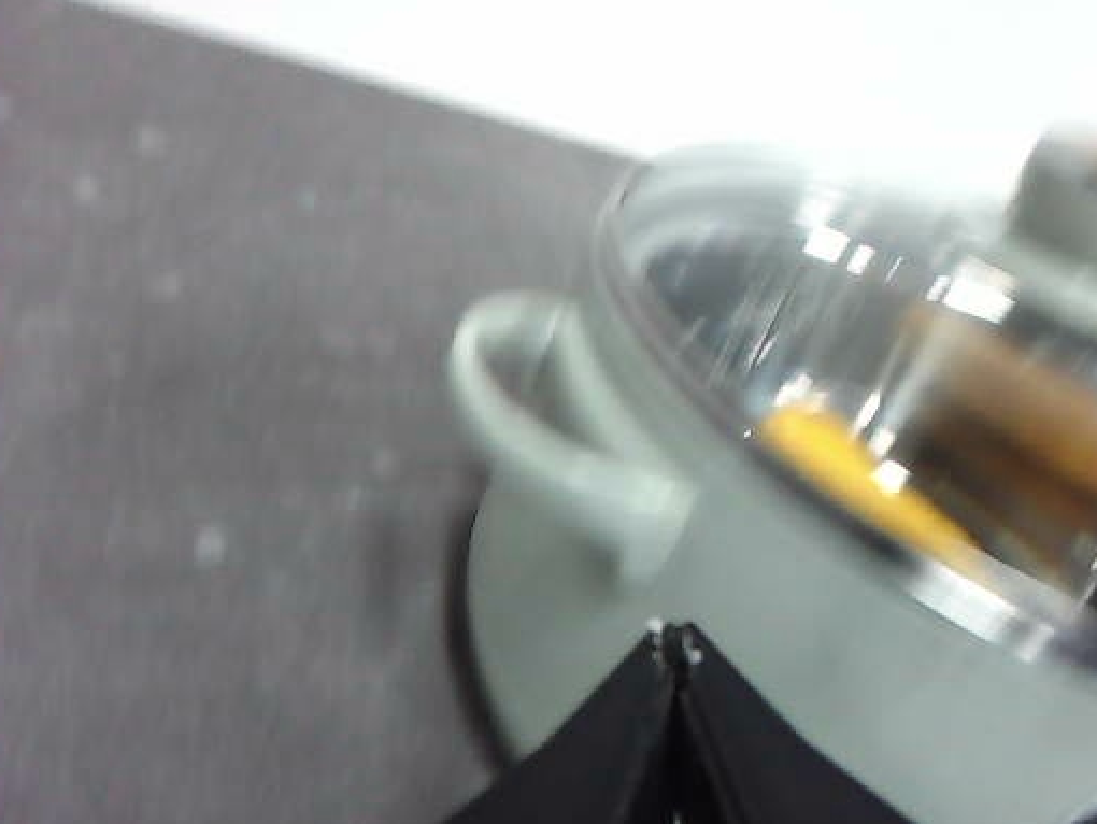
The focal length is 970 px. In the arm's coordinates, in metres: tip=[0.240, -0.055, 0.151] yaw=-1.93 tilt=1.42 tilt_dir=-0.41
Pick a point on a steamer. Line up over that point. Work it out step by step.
Steamer: pixel (833, 609)
Where the gripper would land: below the image
Error right in the image ~ 0.038 m
Error up in the image ~ 0.045 m
Image right, in the arm's axes = (cos(yaw), sin(yaw)) = (cos(-1.93), sin(-1.93)) = (-0.352, -0.936)
Image up, in the arm's axes = (-sin(yaw), cos(yaw)) = (0.936, -0.352)
Move = error right * image right + error up * image up = 0.038 * (-0.352, -0.936) + 0.045 * (0.936, -0.352) = (0.029, -0.051) m
New position = tip + move = (0.240, -0.055) + (0.029, -0.051) = (0.269, -0.106) m
Length of the move = sqrt(0.029**2 + (-0.051)**2) = 0.059 m
Lined up before moving (within 0.02 m)? 0.059 >= 0.02, so no
